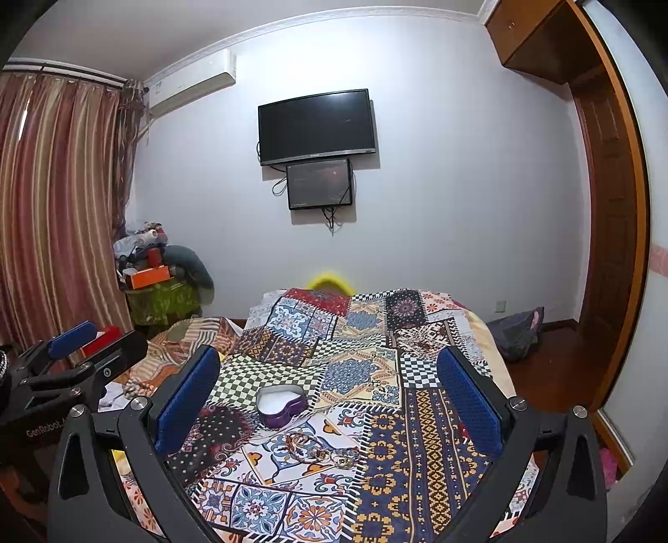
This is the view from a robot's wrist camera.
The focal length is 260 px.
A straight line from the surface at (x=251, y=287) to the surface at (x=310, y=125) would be 1.16 meters long.
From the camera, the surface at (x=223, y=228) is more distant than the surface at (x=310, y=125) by 0.34 meters.
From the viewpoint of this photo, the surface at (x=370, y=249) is 1.58 meters away.
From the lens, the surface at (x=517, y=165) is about 1.24 meters away.
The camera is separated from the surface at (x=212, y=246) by 1.77 meters.
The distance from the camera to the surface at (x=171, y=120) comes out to 1.58 meters.
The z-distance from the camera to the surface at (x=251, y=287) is 1.79 meters.
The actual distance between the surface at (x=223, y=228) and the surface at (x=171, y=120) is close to 1.11 meters.
